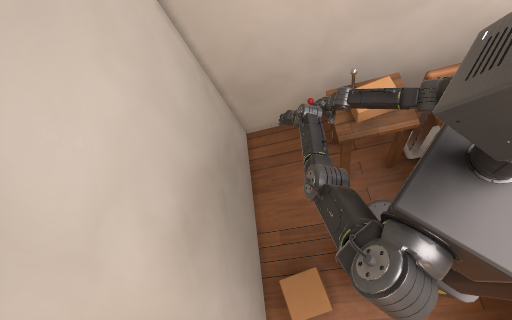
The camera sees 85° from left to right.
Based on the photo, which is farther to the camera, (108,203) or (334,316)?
(334,316)

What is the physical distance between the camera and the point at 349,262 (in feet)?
1.517

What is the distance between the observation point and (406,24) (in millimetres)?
1368

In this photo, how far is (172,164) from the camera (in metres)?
0.962

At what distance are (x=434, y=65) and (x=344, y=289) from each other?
4.675ft

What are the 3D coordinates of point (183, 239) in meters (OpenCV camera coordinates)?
(-0.241, 0.264, 0.928)

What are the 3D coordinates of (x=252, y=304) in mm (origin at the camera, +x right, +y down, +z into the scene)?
(-18, 758, 1463)

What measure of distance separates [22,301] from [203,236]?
671 mm

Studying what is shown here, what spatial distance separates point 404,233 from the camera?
0.405m

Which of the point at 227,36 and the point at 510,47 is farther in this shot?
the point at 227,36

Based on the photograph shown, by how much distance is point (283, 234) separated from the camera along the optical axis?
180.1cm

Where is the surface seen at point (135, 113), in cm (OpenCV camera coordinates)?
(-35.3, -13.6, 81.6)

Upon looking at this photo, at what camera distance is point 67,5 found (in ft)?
2.124

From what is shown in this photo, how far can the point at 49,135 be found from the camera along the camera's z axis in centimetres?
53.2

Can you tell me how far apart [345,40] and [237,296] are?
1.356 metres

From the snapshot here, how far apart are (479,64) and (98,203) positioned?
0.684 metres

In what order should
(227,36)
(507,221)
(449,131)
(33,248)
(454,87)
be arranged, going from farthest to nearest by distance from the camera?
(227,36), (33,248), (449,131), (507,221), (454,87)

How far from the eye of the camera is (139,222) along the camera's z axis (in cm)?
73.1

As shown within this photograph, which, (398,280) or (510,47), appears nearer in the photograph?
(510,47)

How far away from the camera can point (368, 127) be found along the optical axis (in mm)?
1316

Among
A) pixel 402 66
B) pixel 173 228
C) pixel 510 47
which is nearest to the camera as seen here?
pixel 510 47

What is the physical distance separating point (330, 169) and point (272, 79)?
3.494ft

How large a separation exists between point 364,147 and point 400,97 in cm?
105.9
